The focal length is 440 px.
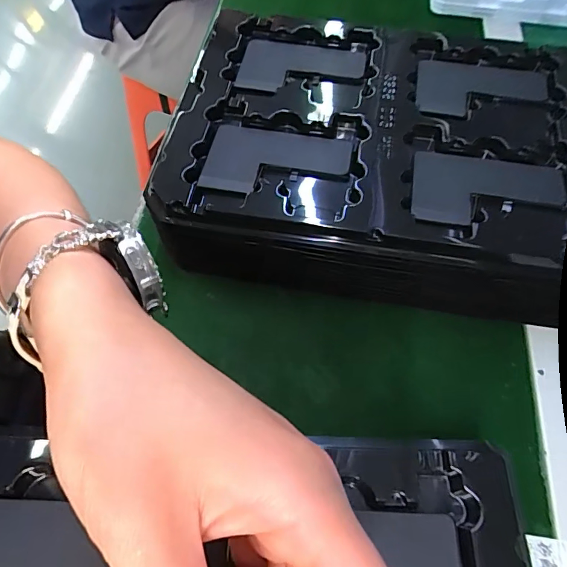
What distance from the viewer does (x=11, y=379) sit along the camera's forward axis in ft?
1.071

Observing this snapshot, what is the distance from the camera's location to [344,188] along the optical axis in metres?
0.294

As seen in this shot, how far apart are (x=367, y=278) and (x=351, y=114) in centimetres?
11.8

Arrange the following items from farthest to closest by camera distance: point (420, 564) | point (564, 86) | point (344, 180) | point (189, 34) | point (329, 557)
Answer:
point (189, 34) → point (564, 86) → point (344, 180) → point (420, 564) → point (329, 557)

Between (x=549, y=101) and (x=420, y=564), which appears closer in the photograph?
(x=420, y=564)

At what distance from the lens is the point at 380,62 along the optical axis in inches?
13.17

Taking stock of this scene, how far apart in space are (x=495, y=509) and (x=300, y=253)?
0.171 metres

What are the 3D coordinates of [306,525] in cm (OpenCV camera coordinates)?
(0.6, 6.1, 11.1)

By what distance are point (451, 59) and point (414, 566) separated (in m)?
0.348

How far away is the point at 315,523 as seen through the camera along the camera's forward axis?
111 millimetres

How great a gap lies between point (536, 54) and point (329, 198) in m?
0.216

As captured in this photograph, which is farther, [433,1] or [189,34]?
[189,34]

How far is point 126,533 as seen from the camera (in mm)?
104

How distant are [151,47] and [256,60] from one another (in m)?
0.509

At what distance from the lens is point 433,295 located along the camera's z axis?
0.307 meters

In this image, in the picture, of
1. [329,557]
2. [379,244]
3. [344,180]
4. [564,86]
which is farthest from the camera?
[564,86]

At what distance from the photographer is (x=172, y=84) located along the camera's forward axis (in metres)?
0.782

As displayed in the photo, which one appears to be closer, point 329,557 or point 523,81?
point 329,557

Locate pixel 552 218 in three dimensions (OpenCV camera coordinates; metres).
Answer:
(0.168, -0.041, 0.276)

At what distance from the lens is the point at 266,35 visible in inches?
14.36

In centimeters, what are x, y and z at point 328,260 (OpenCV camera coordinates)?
(2.9, -1.5, 28.7)

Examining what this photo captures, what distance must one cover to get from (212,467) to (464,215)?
0.741 ft

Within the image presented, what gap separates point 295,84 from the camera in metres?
0.326
